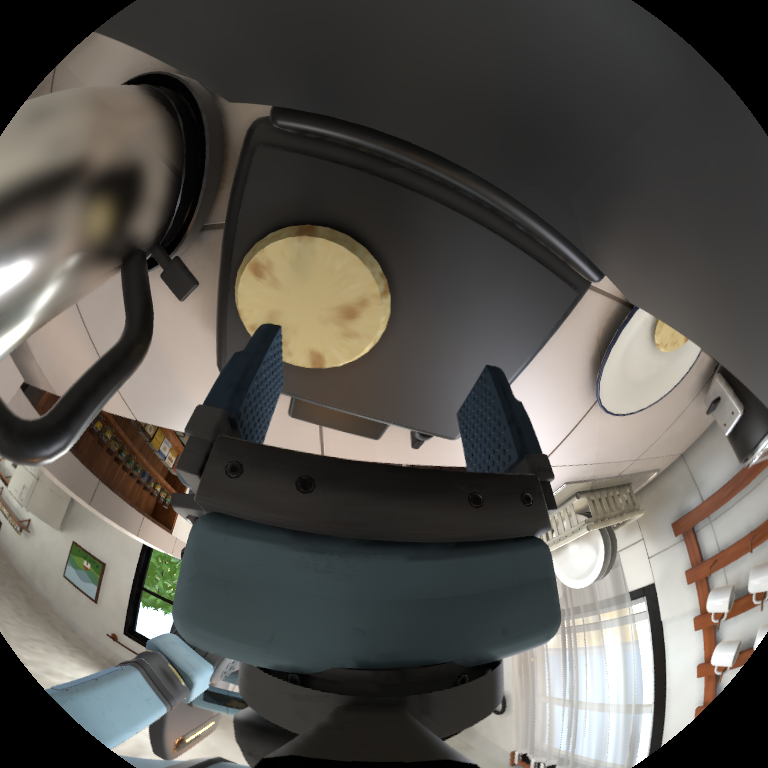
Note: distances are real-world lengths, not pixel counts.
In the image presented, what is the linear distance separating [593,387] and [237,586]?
0.375 m

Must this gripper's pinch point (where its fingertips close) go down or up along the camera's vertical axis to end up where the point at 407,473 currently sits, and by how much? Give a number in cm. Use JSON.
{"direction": "down", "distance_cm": 2.7}

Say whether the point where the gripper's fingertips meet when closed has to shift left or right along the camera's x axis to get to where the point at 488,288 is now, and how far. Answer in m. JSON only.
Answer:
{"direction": "right", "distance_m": 0.066}

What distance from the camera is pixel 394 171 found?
11.3 cm

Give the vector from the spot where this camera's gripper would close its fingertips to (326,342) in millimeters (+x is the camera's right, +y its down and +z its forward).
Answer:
(-35, -22, 39)

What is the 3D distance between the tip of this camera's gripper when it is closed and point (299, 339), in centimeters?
6.8

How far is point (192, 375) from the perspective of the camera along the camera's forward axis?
26.9cm

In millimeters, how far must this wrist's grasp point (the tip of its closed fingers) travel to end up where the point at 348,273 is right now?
58

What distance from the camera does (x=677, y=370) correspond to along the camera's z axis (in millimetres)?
229

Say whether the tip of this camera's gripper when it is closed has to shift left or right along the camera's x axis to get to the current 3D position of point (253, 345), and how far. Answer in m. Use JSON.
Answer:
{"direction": "left", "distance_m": 0.049}

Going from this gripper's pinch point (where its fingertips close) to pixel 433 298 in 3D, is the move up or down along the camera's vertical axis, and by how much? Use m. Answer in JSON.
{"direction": "up", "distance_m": 0.048}

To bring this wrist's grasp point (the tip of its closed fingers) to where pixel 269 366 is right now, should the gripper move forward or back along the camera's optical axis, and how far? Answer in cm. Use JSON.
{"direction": "back", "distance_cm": 2.8}

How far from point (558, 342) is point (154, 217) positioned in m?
0.344

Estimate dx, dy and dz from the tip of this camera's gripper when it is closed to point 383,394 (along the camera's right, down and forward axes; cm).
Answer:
(0.1, 1.3, 8.9)

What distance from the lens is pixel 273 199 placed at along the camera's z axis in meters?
0.118

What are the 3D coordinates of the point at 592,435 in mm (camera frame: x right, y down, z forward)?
(332, 82, 346)

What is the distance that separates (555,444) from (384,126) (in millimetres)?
432

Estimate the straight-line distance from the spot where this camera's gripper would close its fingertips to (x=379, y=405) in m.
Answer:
0.101

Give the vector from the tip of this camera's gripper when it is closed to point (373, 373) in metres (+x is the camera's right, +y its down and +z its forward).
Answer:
(-0.006, -0.003, 0.074)

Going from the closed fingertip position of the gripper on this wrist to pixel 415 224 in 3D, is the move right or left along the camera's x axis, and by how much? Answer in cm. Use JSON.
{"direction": "right", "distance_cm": 1.9}
